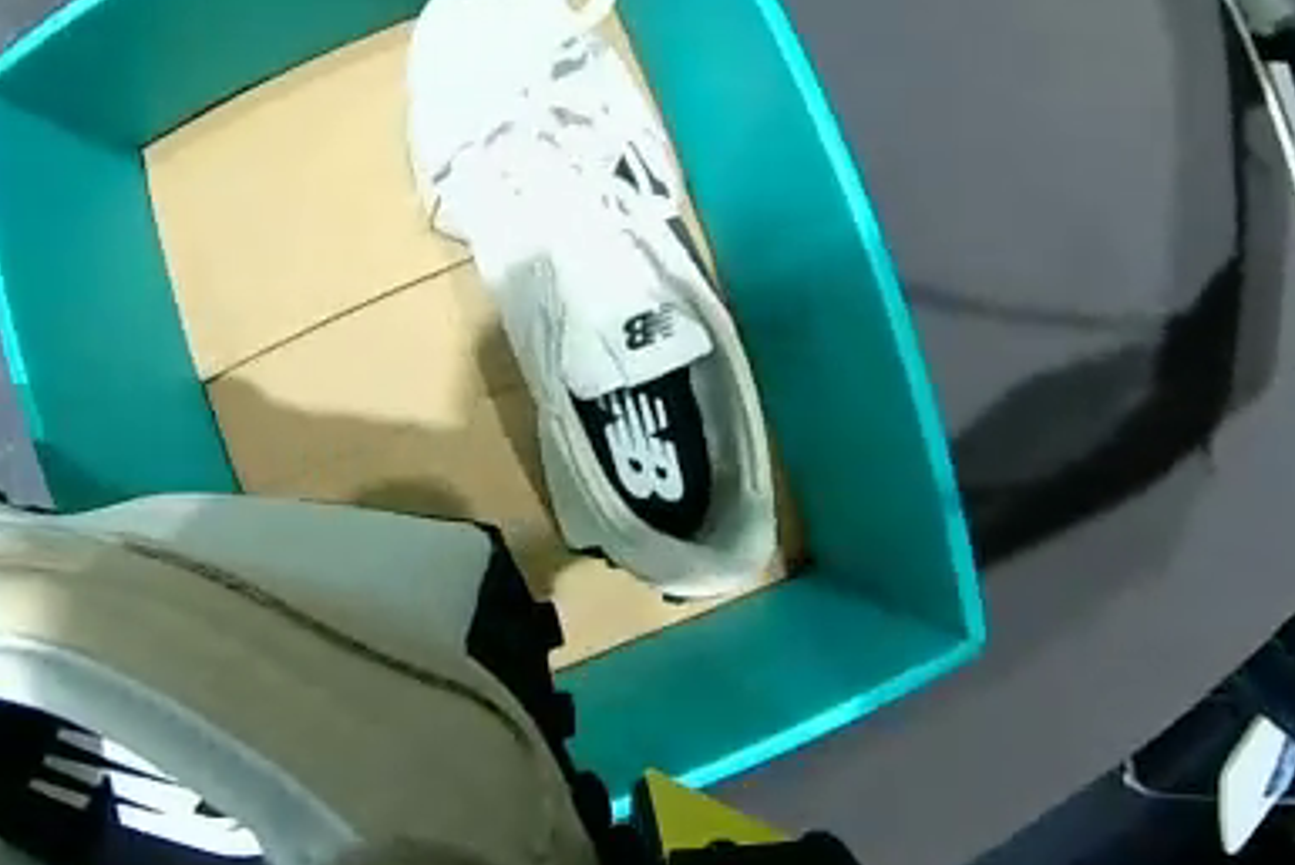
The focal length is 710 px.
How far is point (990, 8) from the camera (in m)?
0.33
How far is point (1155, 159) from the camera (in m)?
0.36
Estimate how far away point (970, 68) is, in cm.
33.6
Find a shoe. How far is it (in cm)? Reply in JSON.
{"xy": [543, 156], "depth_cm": 24.0}
